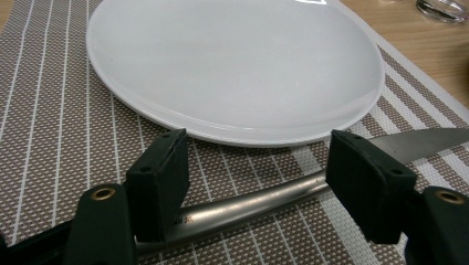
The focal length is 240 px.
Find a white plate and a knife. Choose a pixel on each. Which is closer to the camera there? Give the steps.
White plate: pixel (252, 72), depth ≈ 16.4 cm
Knife: pixel (204, 219), depth ≈ 9.8 cm
Compare the depths: 9.8 < 16.4
Answer: knife
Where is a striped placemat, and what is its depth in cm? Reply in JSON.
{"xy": [75, 137], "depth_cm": 12.2}
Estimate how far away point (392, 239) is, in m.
0.068
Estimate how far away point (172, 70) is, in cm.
15.4
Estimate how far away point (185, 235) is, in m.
0.089
